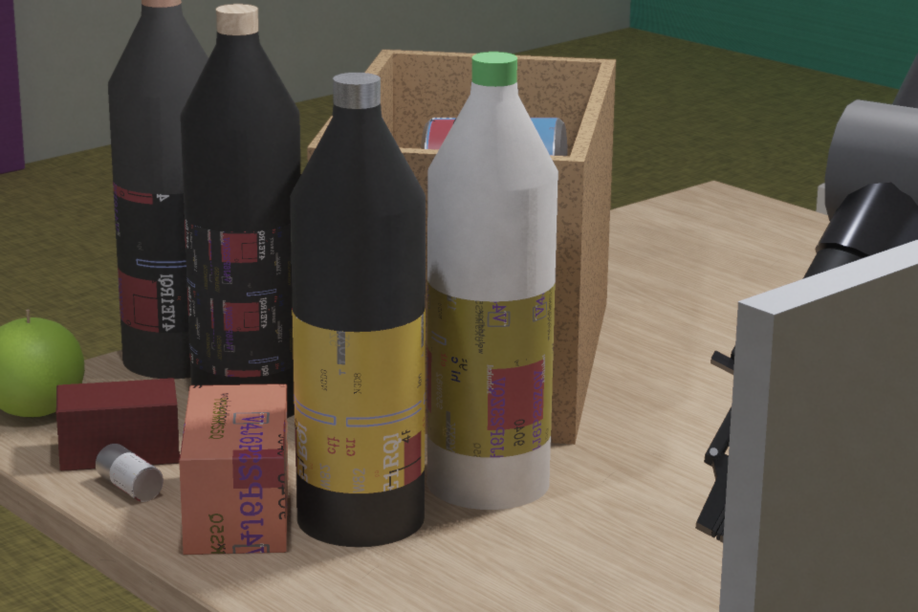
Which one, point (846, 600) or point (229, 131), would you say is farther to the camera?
point (229, 131)

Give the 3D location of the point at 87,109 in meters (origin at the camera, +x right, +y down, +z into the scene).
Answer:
(-0.872, -0.461, 4.795)

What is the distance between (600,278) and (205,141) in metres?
0.38

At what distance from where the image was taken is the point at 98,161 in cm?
473.9

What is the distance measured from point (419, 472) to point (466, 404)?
0.06m

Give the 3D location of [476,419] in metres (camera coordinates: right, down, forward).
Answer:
(0.012, 0.078, 1.399)

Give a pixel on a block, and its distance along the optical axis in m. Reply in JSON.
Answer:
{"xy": [117, 421], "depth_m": 1.466}

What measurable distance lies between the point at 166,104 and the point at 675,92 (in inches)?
154.05

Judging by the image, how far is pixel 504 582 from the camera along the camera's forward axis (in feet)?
4.34

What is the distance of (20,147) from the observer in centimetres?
464.6

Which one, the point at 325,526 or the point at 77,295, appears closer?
the point at 325,526

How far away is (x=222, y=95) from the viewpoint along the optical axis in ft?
4.83

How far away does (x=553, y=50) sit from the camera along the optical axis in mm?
5784

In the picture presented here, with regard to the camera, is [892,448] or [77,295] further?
[77,295]

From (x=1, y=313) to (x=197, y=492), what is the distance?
2578 millimetres

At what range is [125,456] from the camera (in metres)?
1.44

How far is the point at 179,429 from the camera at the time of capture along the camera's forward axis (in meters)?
1.54

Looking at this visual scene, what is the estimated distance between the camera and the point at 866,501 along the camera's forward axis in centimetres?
94.2
